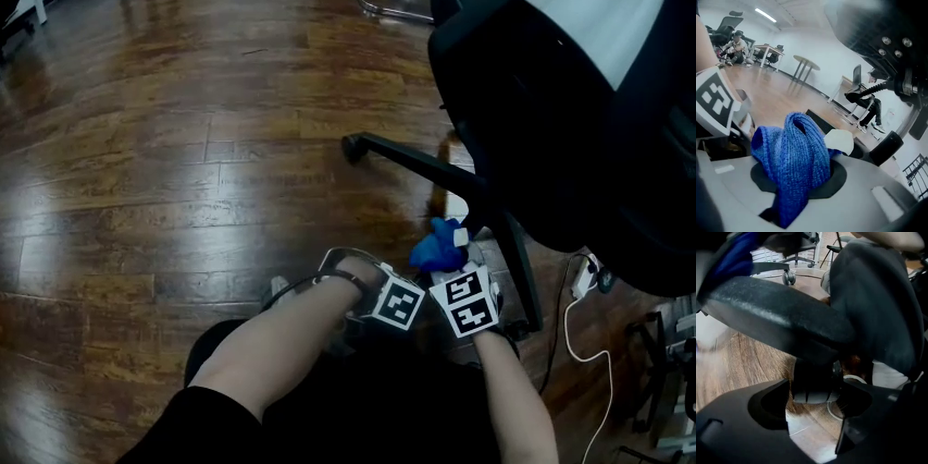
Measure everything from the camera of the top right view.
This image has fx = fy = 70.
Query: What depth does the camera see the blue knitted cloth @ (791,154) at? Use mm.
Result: 59 millimetres.
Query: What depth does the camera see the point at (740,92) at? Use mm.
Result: 103 millimetres.
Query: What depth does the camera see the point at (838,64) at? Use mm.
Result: 2075 millimetres.
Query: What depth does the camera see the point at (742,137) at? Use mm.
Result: 78 millimetres.
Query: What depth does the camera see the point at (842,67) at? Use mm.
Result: 2079 millimetres.
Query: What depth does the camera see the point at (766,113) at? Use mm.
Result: 306 millimetres.
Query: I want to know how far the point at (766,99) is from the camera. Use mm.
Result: 397 millimetres.
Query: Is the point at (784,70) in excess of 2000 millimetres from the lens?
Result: Yes.
